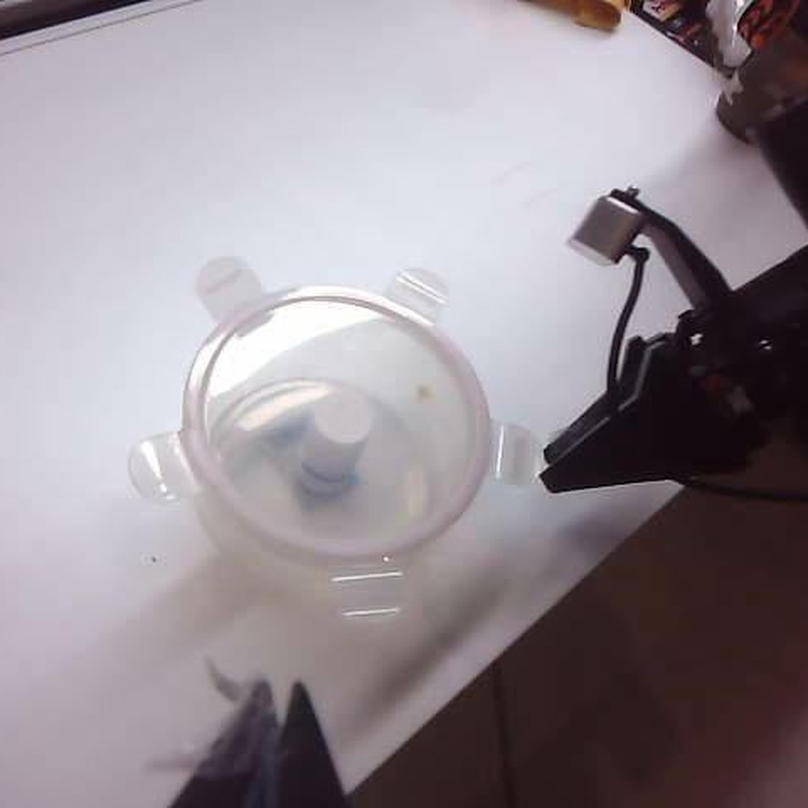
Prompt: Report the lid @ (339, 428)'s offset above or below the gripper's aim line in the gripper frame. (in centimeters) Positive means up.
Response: -11.6

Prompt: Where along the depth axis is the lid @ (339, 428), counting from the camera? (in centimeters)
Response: 38.2

